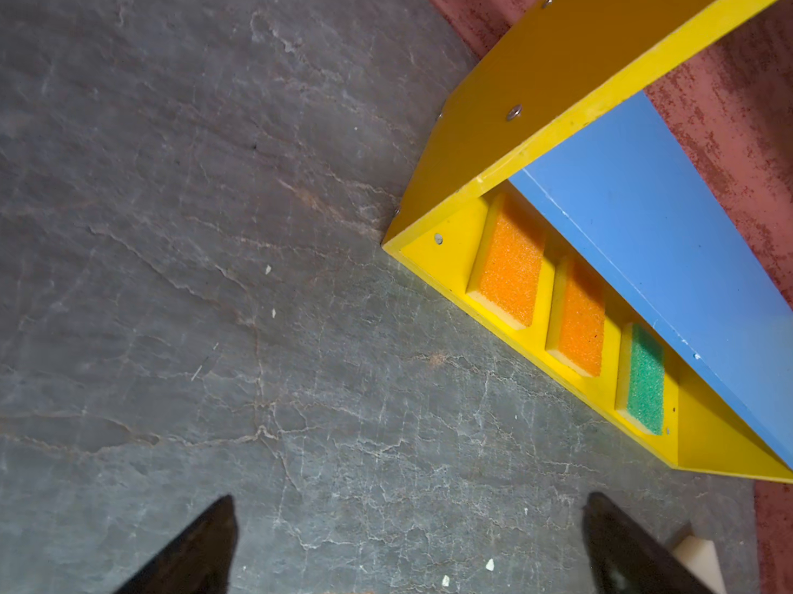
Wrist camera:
After a quarter turn clockwise, is the orange sponge at (506, 272) above or below the green-topped sponge at (639, 382)?
Answer:
above
Which direction, left or right, do you sweep the orange sponge at (506, 272) to get it farther from the gripper, as the camera sees it?
Answer:
right
From the camera's view, to sweep the green-topped sponge at (639, 382) away from the gripper, do you sweep to the left?
Answer:
no
